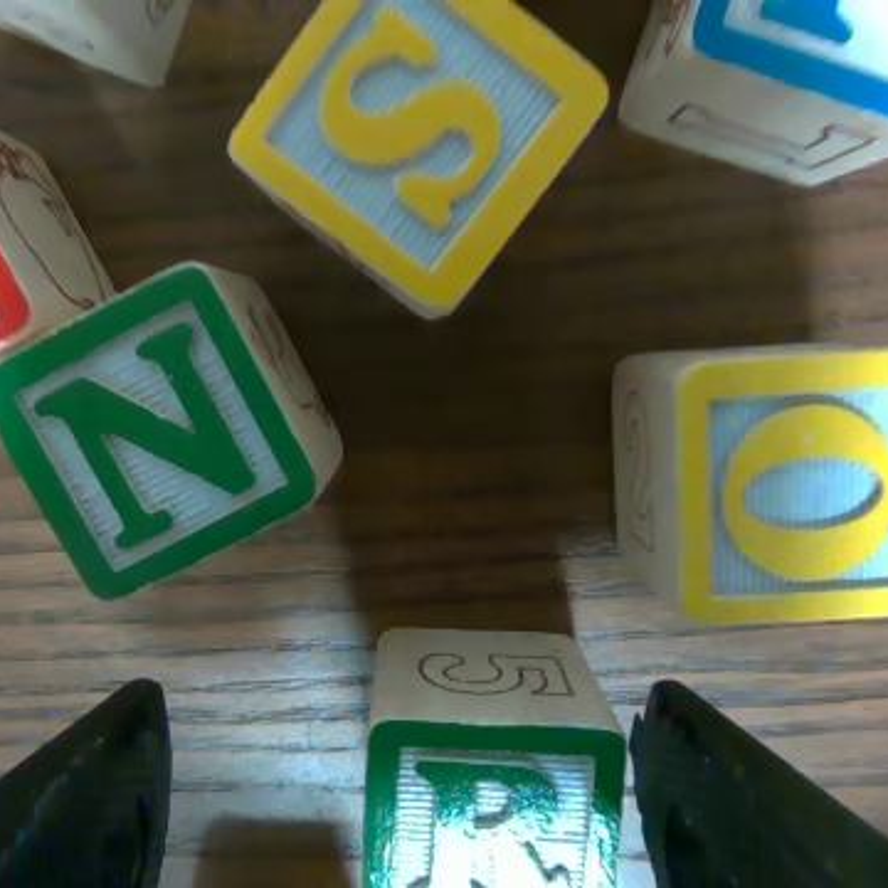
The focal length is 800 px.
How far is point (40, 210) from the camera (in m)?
0.101
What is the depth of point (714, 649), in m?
0.121
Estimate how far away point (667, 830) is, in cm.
7.7
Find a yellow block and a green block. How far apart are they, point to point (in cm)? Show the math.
Yellow block: pixel (810, 408), depth: about 8.5 cm
Green block: pixel (151, 442), depth: about 8.7 cm
Gap across the image: about 7.1 cm
Depth gap = 8.7 - 8.5 = 0.2 cm
Distance = sqrt(gap across the image^2 + depth gap^2) = sqrt(7.1^2 + 0.2^2) = 7.1 cm
